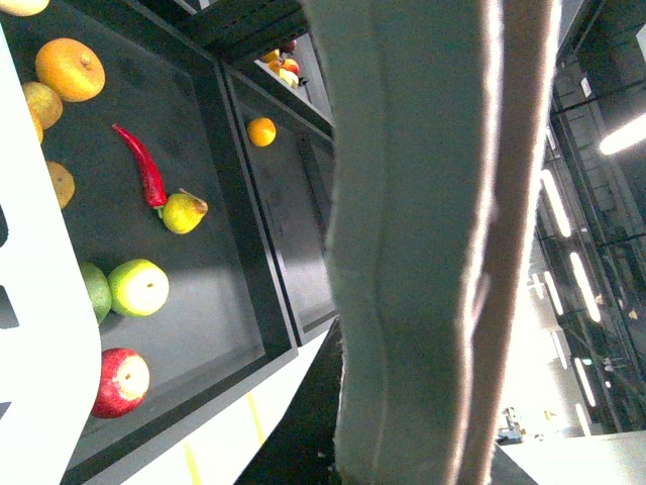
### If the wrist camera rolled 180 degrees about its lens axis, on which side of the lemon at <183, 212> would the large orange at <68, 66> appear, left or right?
right

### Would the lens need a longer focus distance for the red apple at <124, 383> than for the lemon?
no

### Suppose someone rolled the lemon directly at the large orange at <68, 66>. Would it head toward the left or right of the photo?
left

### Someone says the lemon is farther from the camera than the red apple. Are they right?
yes

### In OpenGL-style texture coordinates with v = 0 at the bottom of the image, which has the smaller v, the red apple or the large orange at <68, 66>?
the red apple

